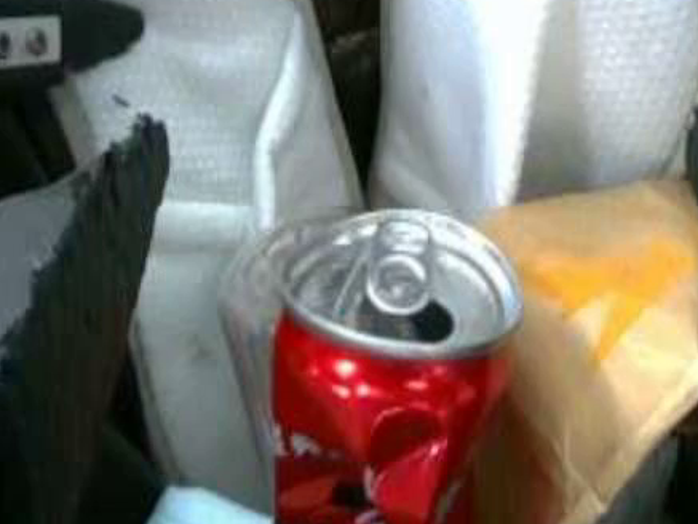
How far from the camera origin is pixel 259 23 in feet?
0.749

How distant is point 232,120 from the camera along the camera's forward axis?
0.236m

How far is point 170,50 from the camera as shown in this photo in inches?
8.88

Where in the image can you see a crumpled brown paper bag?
[604,342]

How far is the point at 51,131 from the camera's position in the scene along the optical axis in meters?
0.226
